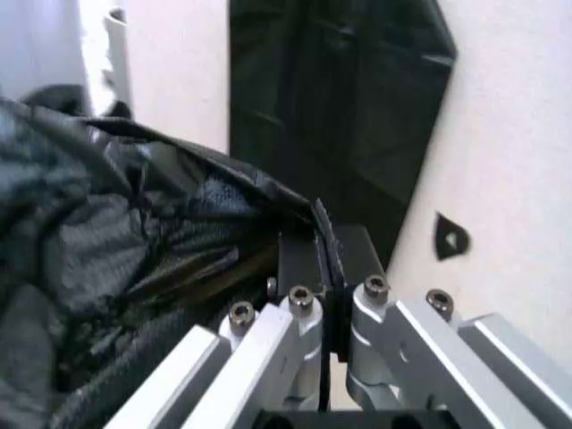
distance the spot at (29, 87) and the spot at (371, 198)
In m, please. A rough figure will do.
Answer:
It comes to 1.23 m.
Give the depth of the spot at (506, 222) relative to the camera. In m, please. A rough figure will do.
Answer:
Looks like 0.33 m.
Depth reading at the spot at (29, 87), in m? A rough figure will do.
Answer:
Somewhere near 1.02 m.
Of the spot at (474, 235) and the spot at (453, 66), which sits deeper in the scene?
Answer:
the spot at (474, 235)
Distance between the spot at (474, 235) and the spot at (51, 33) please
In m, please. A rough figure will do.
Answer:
roughly 1.32 m
